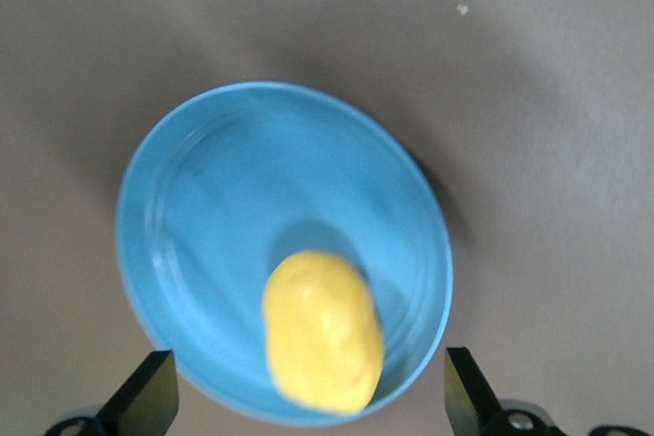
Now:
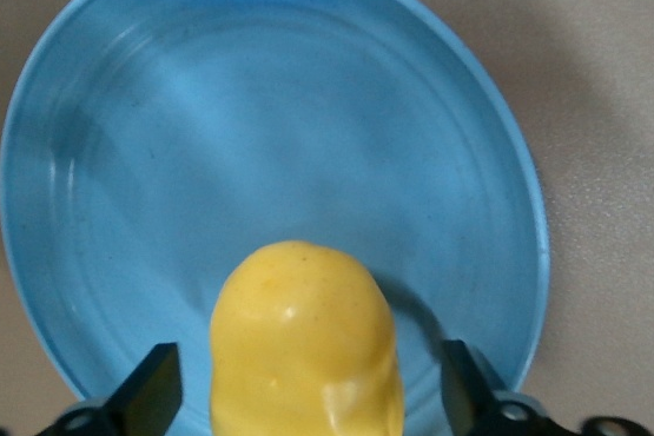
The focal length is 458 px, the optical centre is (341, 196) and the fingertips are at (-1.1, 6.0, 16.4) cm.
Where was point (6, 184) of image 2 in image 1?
[124, 239]
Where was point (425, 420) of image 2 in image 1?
[402, 352]
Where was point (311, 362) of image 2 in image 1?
[320, 317]
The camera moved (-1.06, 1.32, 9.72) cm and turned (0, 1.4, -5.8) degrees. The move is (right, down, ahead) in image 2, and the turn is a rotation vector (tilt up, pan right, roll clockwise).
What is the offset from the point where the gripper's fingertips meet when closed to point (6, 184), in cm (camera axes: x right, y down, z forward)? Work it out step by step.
Same point in image 1: (124, 239)
Lens distortion: small
Without the rotation = (124, 239) rotated by (0, -1.4, 5.8) degrees = (107, 217)
Shift in x = 107 − 6 = 101 px
Pixels from centre = 107 − 341 = -234 px
Depth = (focal length × move right − pixels from centre × move ahead) / shift = (458 × (-1.06) − (-234) × 9.72) / 101 = (-485.48 − (-2274.48)) / 101 = 1789 / 101 = 17.7 cm
Right of the camera = (x − centre x) × depth / focal length = (6 − 341) × 17.7 / 458 = -12.9 cm
Down from the camera = (y − centre y) × depth / focal length = (184 − 196) × 17.7 / 458 = -0.5 cm
From the fingertips = (right, down, depth) − fingertips = (-12.9, -0.5, 17.7) − (-1.1, 6.0, 16.4) = (-11.8, -6.5, 1.3) cm
Would the fingertips close on that exact spot? no
